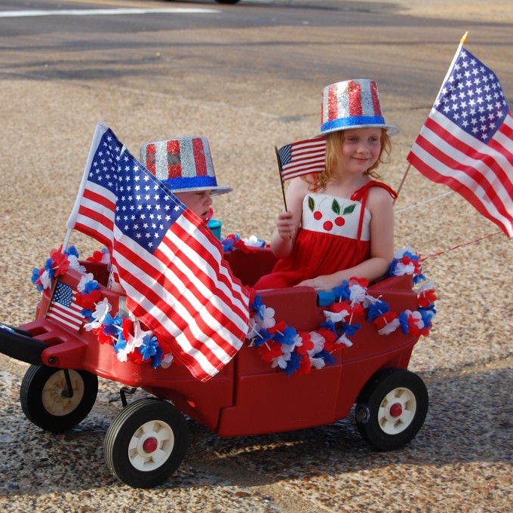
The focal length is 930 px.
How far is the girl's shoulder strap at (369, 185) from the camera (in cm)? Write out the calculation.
Opposite edges: (351, 195), (397, 194)
True span ≈ 16.7 cm
Apparent span = sqrt((397 - 351)^2 + (195 - 194)^2) = 46 px
Depth = focal length * true span / apparent span = 930 * 16.7 / 46 = 337.6 cm
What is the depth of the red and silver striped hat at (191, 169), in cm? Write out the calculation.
Opposite edges: (141, 146), (232, 189)
True span ≈ 32.4 cm
Apparent span = sqrt((232 - 141)^2 + (189 - 146)^2) = 101 px
Depth = focal length * true span / apparent span = 930 * 32.4 / 101 = 298.3 cm
